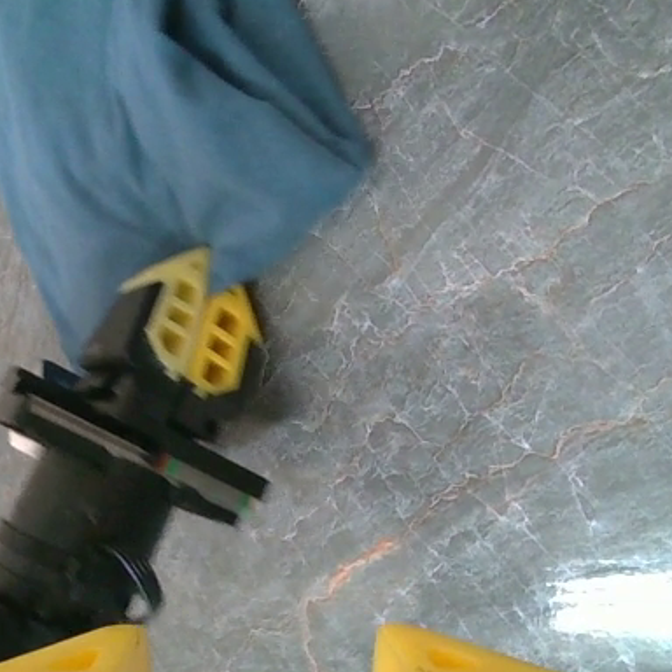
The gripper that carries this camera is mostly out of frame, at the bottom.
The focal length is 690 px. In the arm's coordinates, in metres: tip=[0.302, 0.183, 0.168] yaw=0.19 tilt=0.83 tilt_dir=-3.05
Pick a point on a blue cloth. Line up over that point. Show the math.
Blue cloth: at (118, 142)
Going straight down, the gripper lands at: (663, 388)
Gap right in the image ~ -0.216 m
Gap up in the image ~ 0.061 m
Image right, in the arm's axes = (cos(yaw), sin(yaw)) = (cos(0.19), sin(0.19)) = (0.982, 0.189)
Image up, in the arm's axes = (-sin(yaw), cos(yaw)) = (-0.189, 0.982)
Move = gap right * image right + gap up * image up = -0.216 * (0.982, 0.189) + 0.061 * (-0.189, 0.982) = (-0.224, 0.019) m
Goal = tip + move = (0.302, 0.183) + (-0.224, 0.019) = (0.078, 0.202) m
Distance to move = sqrt((-0.224)**2 + 0.019**2) = 0.225 m
Already lined up (within 0.02 m)? 0.225 >= 0.02, so no
